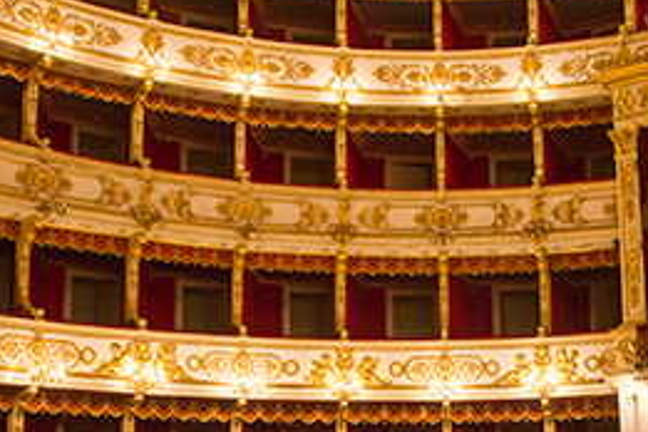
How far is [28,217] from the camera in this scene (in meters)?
15.7

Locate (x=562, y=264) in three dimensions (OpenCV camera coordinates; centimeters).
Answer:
(378, 76, 1705)

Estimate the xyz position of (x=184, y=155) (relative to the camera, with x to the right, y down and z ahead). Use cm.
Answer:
(-224, -97, 1852)

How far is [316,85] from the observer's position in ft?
58.7

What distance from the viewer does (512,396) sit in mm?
16433

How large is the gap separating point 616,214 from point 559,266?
48.5 inches

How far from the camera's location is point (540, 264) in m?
17.0

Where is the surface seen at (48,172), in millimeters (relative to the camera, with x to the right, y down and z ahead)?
(-3786, -575, 15993)

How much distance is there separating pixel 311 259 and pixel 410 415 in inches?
115

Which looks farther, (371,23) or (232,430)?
(371,23)

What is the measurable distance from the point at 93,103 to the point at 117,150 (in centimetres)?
81

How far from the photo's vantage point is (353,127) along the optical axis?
1810 centimetres

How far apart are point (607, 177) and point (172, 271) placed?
7.37 m

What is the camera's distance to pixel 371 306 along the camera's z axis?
59.9 ft

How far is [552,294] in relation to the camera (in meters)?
17.6

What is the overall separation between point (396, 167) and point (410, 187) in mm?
452

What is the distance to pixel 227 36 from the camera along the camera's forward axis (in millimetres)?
17654

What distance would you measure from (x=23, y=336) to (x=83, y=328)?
82 centimetres

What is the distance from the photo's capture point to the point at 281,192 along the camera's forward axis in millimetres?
17482
